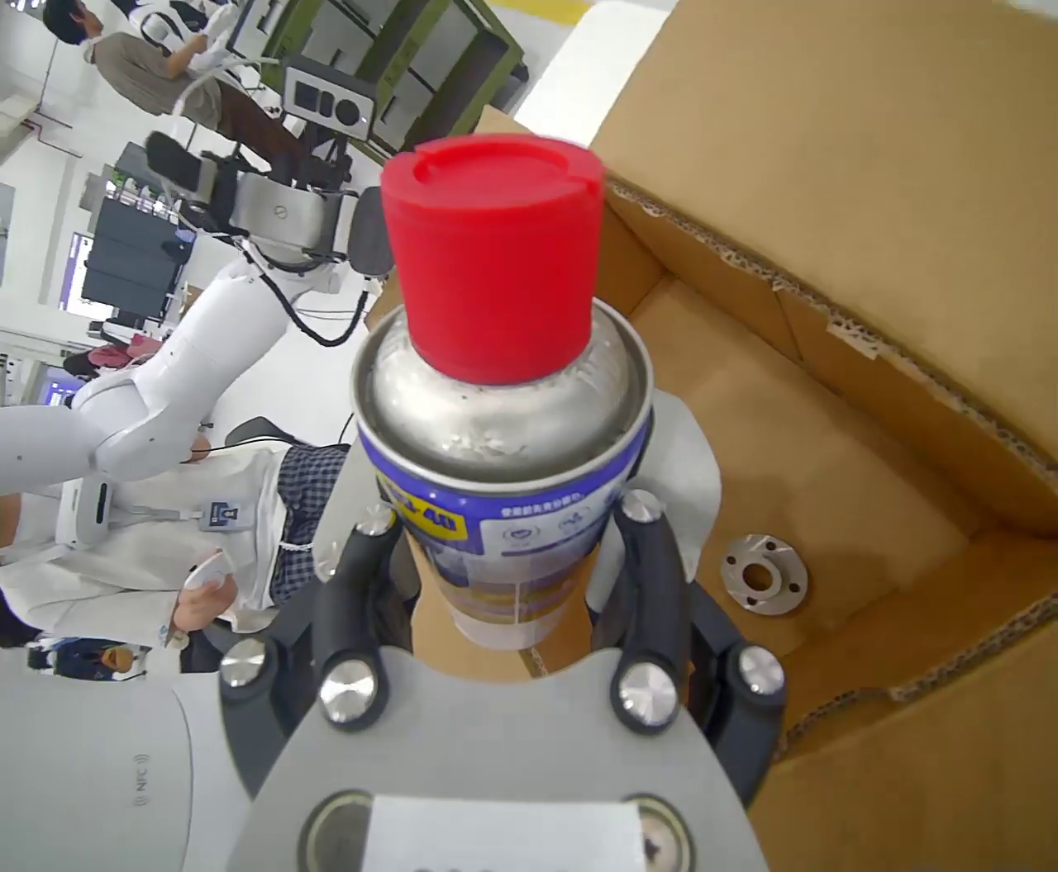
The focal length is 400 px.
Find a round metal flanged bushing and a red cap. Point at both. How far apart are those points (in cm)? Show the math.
Round metal flanged bushing: pixel (762, 571), depth: about 28.0 cm
Red cap: pixel (493, 225), depth: about 5.2 cm
Difference in the image plane: about 23.1 cm
Depth difference = 28.0 - 5.2 = 22.8 cm
Distance = sqrt(difference in the image plane^2 + depth difference^2) = sqrt(23.1^2 + 22.8^2) = 32.5 cm
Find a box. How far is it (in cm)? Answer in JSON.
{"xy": [831, 222], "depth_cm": 14.5}
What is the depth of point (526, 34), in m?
1.490
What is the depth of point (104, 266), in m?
3.880
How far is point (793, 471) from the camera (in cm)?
27.6
